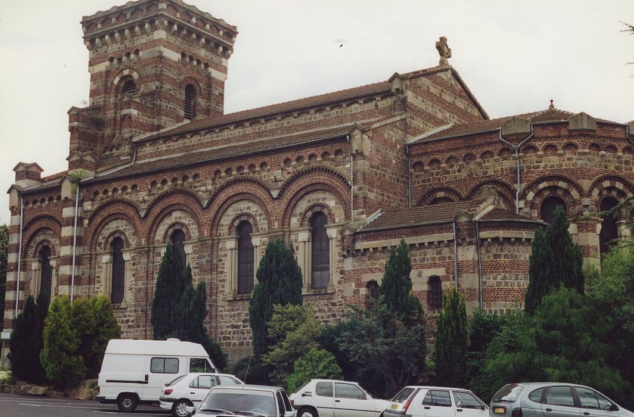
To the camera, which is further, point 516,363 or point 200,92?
point 200,92

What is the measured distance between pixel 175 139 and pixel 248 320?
12167 millimetres

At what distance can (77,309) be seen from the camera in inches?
1353

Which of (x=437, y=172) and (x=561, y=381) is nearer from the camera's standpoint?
(x=561, y=381)

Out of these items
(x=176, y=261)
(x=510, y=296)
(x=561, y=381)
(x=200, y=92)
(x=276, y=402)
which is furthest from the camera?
(x=200, y=92)

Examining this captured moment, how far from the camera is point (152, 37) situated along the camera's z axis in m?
48.7

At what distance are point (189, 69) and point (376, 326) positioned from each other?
27849 millimetres

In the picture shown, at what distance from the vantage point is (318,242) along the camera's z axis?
3494cm

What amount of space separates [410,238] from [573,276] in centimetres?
692

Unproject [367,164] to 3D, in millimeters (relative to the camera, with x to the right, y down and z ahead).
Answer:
(2046, -1804, 33531)

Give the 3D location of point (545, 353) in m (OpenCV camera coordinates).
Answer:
(6.43, 4.09, 23.23)

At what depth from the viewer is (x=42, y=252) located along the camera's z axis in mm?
45656

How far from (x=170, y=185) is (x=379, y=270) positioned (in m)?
13.1

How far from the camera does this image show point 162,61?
159ft

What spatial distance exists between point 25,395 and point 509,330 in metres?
20.2

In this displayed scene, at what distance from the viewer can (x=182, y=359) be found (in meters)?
27.8

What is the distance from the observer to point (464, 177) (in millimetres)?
34719

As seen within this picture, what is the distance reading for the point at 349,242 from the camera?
32.1 meters

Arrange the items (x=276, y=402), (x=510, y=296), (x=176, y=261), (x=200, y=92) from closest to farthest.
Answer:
(x=276, y=402) → (x=510, y=296) → (x=176, y=261) → (x=200, y=92)

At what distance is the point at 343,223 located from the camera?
110 ft

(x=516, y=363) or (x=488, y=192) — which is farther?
(x=488, y=192)

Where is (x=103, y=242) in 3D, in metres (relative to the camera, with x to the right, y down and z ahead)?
(-10.93, 1.72, 42.22)

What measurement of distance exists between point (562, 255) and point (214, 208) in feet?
57.4
